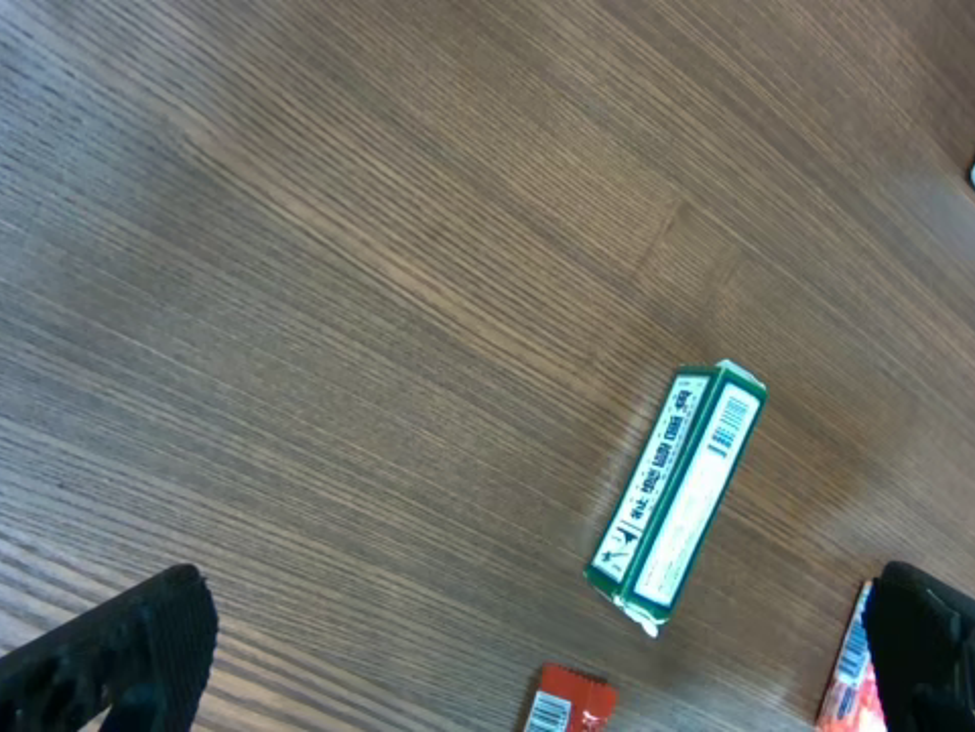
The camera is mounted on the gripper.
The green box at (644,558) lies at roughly 23.6 cm from the camera.
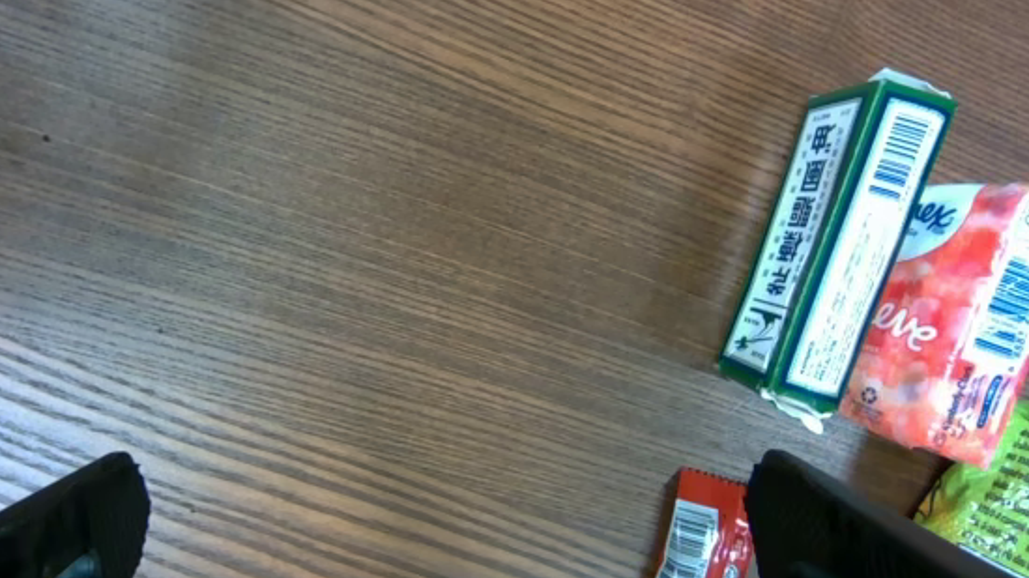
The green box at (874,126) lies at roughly 16.6 cm from the camera.
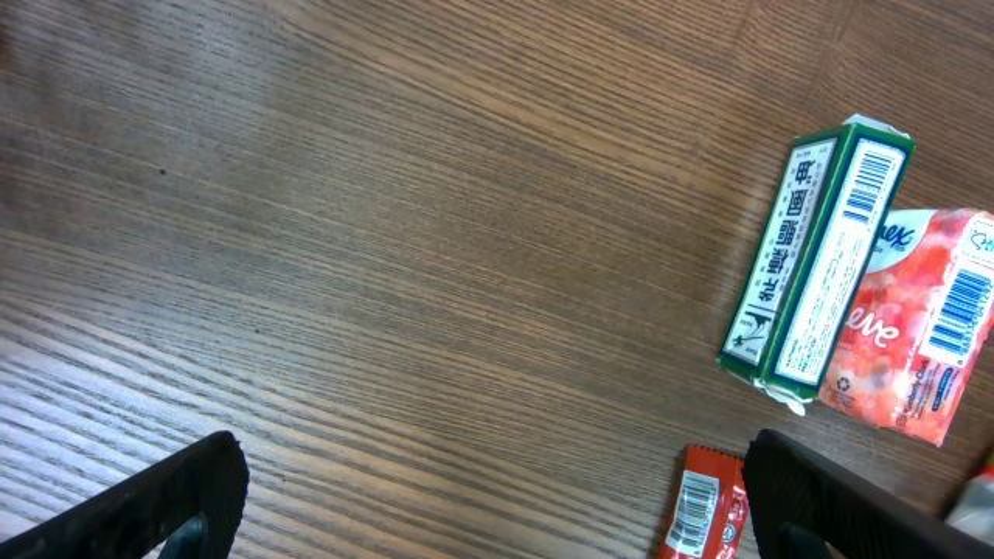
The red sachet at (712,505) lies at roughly 20.4 cm from the camera.
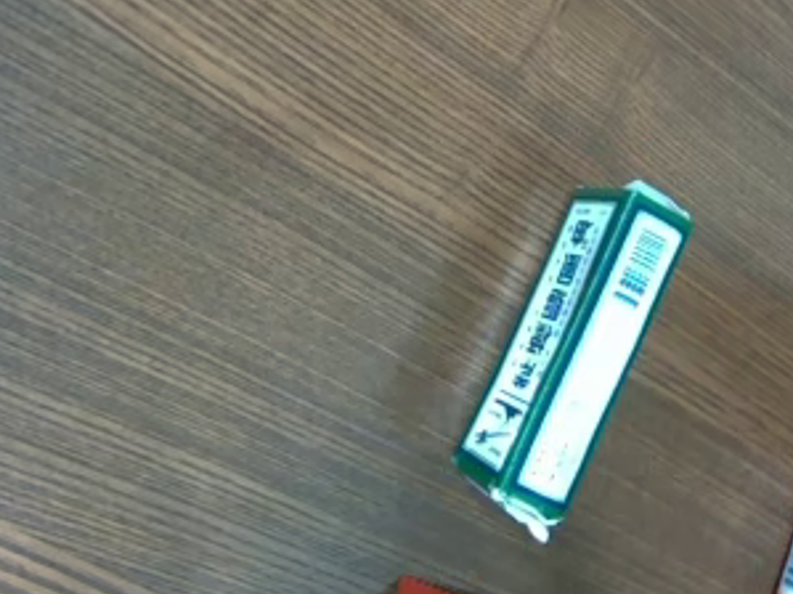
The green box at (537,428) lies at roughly 23.6 cm from the camera.
